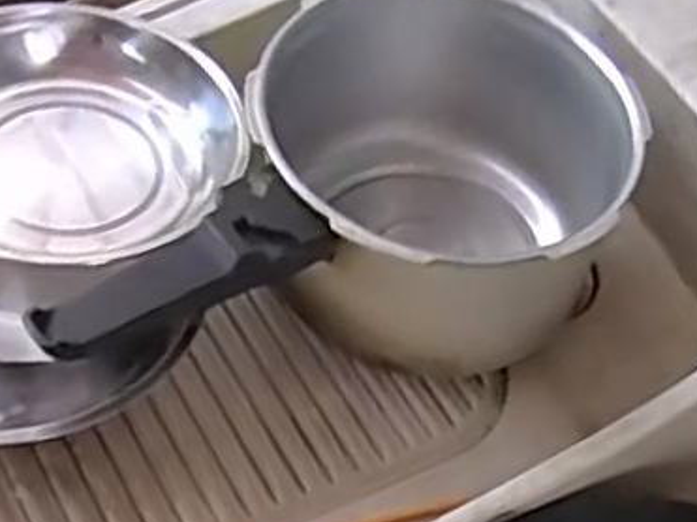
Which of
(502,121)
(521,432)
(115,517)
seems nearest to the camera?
(115,517)

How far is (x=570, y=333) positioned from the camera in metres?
0.711

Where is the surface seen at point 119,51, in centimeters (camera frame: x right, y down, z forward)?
(-12.2, -11.2, 64.7)

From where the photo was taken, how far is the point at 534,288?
2.128ft

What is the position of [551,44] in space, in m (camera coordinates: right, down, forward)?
(0.121, -0.129, 0.680)

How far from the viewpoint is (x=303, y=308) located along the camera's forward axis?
2.124ft

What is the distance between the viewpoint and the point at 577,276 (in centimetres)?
65.8

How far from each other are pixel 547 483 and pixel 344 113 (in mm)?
274

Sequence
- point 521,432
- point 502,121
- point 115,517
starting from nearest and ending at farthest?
point 115,517 → point 521,432 → point 502,121

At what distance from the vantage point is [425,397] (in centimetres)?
67.3

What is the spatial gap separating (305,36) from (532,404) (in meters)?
0.254

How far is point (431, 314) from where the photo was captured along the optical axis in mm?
628

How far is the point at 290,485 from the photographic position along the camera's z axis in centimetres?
61.7

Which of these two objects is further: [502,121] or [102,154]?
[502,121]

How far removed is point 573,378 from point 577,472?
106mm

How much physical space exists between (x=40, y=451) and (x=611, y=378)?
13.32 inches

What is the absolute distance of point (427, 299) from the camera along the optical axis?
623mm

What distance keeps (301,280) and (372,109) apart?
15.8 centimetres

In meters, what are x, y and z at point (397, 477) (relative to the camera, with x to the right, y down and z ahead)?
(0.027, 0.123, 0.635)

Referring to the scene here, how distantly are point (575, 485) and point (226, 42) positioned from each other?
34.2 cm

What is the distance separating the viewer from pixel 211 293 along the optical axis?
0.570 metres

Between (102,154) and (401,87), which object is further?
(401,87)
